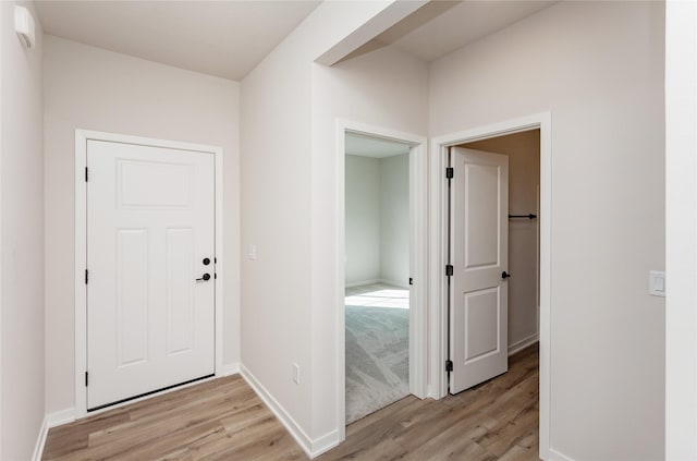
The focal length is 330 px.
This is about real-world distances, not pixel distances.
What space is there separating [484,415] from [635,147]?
2.02 meters

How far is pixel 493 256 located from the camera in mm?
2971

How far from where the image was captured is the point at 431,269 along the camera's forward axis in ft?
8.84

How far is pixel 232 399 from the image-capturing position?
8.82 ft

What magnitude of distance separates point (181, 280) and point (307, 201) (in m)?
1.55

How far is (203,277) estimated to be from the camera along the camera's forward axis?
2969 millimetres

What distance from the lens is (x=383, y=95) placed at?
7.86 ft

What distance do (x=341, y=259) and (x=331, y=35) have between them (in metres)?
1.36

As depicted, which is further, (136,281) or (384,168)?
(384,168)

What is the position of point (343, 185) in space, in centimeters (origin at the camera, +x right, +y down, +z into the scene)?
(-3, -31, 224)

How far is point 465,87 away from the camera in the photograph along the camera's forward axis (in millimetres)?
2453

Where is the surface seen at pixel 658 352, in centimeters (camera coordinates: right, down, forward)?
(150, 59, 158)

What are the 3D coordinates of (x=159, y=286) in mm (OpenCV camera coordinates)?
(-1598, 470, 2766)

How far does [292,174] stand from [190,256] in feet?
4.40

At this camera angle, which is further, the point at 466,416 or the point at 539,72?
the point at 466,416

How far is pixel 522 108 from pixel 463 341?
6.11 feet

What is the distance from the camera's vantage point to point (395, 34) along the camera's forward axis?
7.43 feet

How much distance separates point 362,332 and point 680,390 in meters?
3.69

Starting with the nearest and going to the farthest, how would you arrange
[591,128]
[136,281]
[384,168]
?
[591,128] < [136,281] < [384,168]

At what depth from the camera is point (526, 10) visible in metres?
2.03

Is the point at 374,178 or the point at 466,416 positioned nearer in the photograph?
the point at 466,416

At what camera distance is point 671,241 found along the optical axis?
734 millimetres

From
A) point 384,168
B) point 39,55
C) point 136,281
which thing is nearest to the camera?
point 39,55
